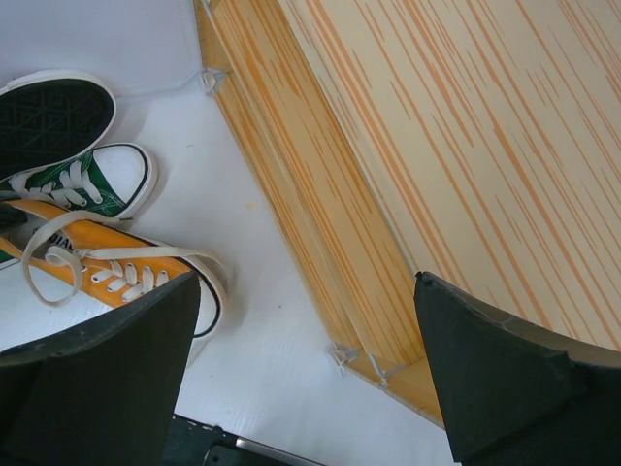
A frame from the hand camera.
- left/right shift for the orange shoe: left 193 mm
- the green sneaker at pixel (109, 180) left or right of hand: left
- axial distance tip to the green sneaker at pixel (109, 180): 236 mm
- the orange shoe forward separation from fingertips along the gripper's pointing direction: 132 mm
